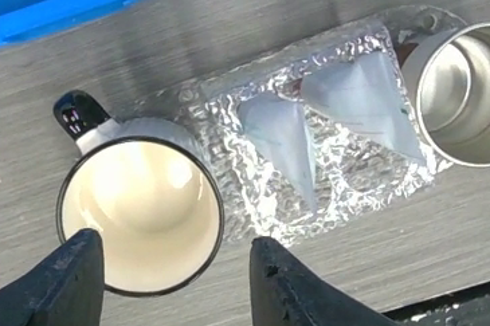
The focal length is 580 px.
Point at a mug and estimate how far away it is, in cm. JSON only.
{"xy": [138, 192], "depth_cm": 39.1}
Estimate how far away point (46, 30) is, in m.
0.348
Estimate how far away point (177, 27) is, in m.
0.381
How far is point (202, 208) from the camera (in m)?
0.325
